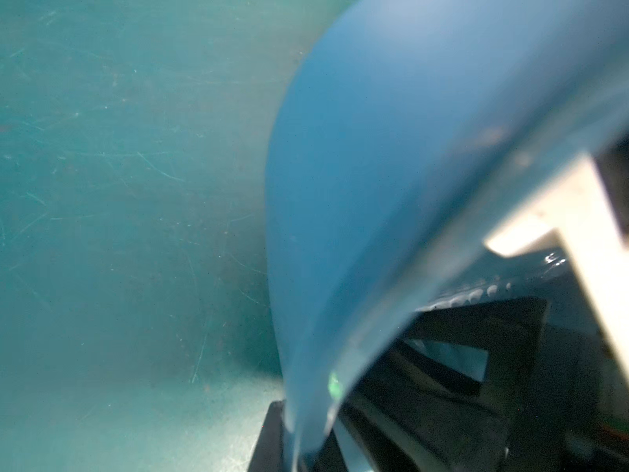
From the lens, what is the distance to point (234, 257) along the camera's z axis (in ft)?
0.482

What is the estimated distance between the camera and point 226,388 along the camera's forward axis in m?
0.133

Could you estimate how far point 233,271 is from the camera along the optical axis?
5.71 inches

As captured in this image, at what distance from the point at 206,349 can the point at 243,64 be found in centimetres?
16.5

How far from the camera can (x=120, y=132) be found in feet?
0.479

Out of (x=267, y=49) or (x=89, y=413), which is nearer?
(x=89, y=413)

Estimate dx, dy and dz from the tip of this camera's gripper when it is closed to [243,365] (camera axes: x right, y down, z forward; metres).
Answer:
(-0.032, 0.011, 0.044)

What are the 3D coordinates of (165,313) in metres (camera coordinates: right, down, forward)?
(-0.079, 0.038, 0.133)

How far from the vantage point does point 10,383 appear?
11.2 centimetres

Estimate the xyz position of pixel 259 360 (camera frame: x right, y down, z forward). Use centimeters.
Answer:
(-3.0, 6.4, 13.9)

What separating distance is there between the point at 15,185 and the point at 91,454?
13.2 centimetres

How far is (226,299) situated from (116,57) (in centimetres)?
15.0

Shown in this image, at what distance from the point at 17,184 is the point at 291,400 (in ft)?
0.571

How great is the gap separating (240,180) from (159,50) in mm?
91

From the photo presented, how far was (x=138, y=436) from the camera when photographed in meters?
0.120

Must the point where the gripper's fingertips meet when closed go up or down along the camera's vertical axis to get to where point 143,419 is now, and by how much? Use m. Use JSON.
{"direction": "down", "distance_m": 0.030}

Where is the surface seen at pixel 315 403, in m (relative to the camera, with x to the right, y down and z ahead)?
(0.000, 0.040, 0.066)

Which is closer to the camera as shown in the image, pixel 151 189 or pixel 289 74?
pixel 151 189

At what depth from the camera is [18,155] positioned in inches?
5.17

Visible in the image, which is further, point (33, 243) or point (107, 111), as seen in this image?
point (107, 111)

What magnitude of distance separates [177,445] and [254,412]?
0.130 ft

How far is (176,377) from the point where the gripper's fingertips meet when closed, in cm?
7.5

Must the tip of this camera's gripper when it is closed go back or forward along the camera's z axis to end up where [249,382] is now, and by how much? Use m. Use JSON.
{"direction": "forward", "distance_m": 0.043}

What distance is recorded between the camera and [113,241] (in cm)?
13.4

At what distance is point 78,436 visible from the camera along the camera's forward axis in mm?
114
